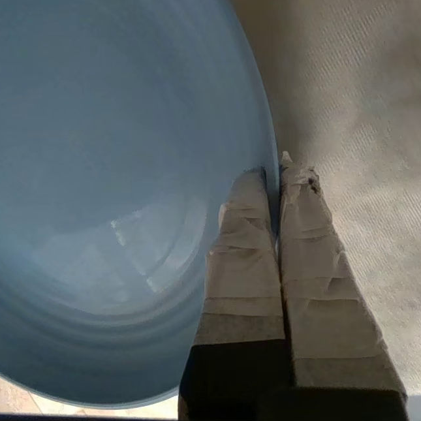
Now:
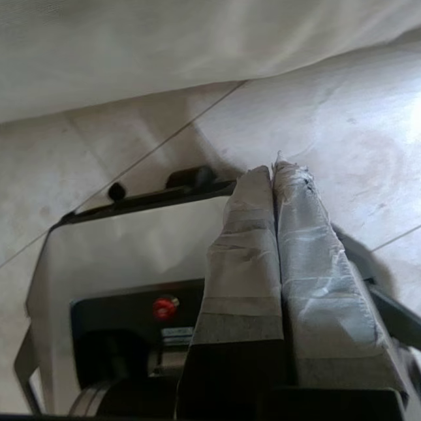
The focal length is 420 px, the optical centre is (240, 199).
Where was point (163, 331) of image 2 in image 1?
out of view
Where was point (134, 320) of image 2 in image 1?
out of view
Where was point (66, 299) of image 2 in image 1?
out of view
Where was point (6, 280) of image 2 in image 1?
hidden
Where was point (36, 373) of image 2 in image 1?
out of view
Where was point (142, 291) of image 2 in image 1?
out of view
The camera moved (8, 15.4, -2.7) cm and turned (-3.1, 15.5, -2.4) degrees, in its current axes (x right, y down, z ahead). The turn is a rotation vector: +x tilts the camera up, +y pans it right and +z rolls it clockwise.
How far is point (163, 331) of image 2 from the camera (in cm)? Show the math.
Same point in image 1: out of view, so can't triangulate
Depth: about 53.2 cm
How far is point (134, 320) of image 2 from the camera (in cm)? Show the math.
Same point in image 1: out of view, so can't triangulate
Depth: about 53.4 cm
